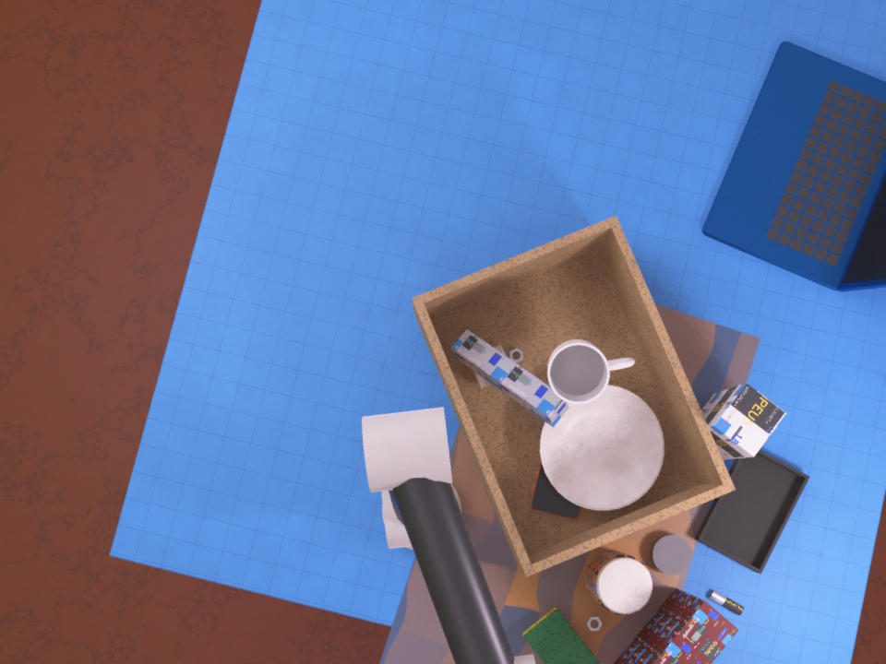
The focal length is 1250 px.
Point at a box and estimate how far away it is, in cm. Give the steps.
Position in the image: (509, 377)
Edges: (457, 340), (562, 414)
Apparent span = √((562 − 457)² + (414 − 340)²) = 128 px
Physical span ≈ 18.4 cm
Distance from the camera = focal length × physical span / apparent span = 1250 × 18.4 / 128 = 179.7 cm
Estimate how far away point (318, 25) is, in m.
1.908
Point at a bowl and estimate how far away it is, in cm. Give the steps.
Position in the image: (604, 451)
Edges: (547, 475), (660, 426)
Apparent span = √((660 − 547)² + (475 − 426)²) = 123 px
Physical span ≈ 17.7 cm
Distance from the camera = focal length × physical span / apparent span = 1250 × 17.7 / 123 = 179.9 cm
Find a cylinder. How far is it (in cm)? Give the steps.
Position in the image: (671, 554)
Edges: (650, 554), (691, 554)
Apparent span = 691 − 650 = 41 px
Physical span ≈ 5.9 cm
Distance from the camera = focal length × physical span / apparent span = 1250 × 5.9 / 41 = 179.9 cm
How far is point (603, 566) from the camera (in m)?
1.692
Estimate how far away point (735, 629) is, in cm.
159.3
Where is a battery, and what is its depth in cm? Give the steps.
Position in the image: (726, 602)
Edges: (710, 593), (742, 611)
Apparent span = √((742 − 710)² + (611 − 593)²) = 37 px
Physical span ≈ 5.2 cm
Distance from the camera = focal length × physical span / apparent span = 1250 × 5.2 / 37 = 175.7 cm
